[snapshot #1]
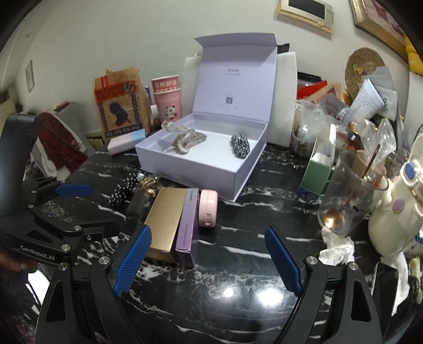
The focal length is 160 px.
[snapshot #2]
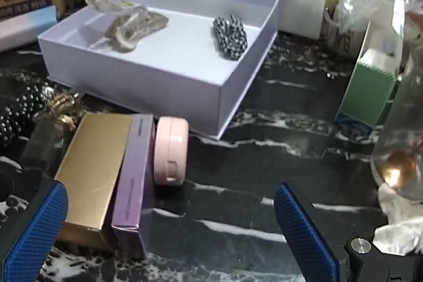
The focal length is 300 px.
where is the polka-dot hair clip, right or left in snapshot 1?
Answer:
left
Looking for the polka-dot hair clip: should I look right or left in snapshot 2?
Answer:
left
